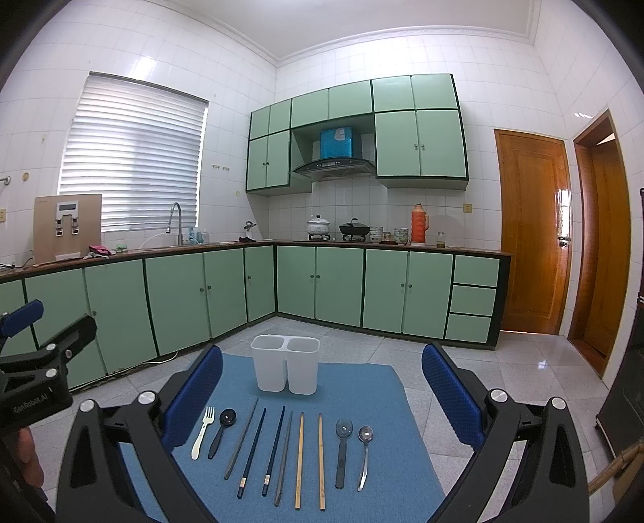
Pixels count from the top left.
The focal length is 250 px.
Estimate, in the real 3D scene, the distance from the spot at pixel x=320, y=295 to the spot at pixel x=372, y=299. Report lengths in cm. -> Around 49.5 centimetres.
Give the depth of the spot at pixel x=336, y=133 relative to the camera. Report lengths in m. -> 2.220 metres, roughly.
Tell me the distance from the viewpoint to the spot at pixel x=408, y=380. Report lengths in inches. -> The spot at pixel x=408, y=380 sits about 54.2 inches away.
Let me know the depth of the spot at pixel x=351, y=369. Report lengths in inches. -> Approximately 25.7 inches.
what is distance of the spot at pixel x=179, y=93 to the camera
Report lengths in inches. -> It's roughly 63.6 inches from the lens.
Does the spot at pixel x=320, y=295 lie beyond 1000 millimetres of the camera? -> yes
